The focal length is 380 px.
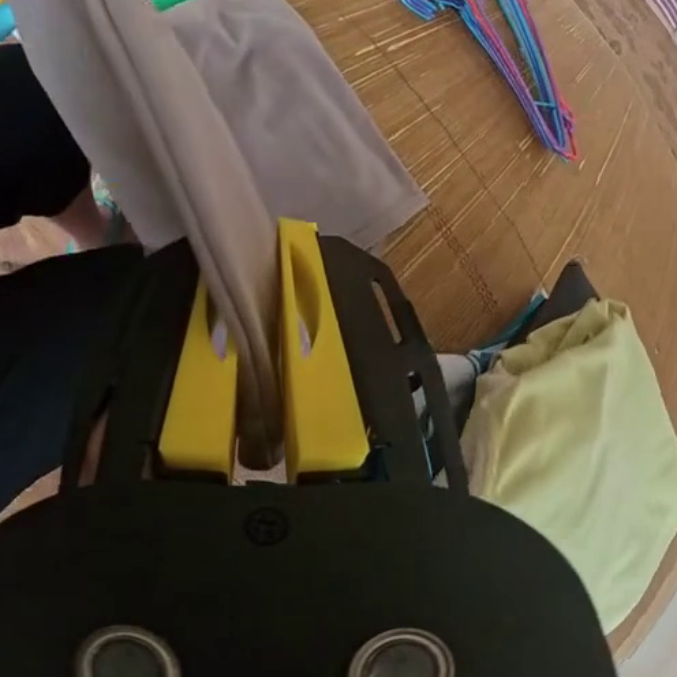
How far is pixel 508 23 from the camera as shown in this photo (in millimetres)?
577

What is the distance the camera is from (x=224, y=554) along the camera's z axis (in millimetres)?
50

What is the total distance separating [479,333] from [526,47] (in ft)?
1.844

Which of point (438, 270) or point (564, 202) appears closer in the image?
point (438, 270)

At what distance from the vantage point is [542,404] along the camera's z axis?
28.5cm

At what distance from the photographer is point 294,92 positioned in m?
0.372

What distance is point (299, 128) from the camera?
37.8 centimetres

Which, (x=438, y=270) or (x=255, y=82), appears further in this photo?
(x=438, y=270)

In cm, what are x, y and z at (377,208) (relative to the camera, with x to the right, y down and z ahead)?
(4.7, -14.5, 41.9)

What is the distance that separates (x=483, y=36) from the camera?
19.86 inches

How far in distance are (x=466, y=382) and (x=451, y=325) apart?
8.7cm

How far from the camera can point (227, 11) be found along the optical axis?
1.094ft

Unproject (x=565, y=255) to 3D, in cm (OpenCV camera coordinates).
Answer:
(37.8, -11.1, 57.3)

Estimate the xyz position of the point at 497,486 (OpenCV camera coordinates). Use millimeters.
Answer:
(109, 105, 252)

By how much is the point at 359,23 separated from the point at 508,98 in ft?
0.962

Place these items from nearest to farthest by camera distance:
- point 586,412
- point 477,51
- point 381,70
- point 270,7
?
point 586,412, point 270,7, point 381,70, point 477,51

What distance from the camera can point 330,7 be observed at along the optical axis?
41.8cm

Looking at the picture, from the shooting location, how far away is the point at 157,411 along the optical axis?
67mm

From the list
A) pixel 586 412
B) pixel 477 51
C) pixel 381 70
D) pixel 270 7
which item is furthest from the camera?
pixel 477 51

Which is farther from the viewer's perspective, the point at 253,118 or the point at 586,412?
the point at 253,118

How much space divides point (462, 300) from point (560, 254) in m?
0.235

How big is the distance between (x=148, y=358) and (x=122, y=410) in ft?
0.041
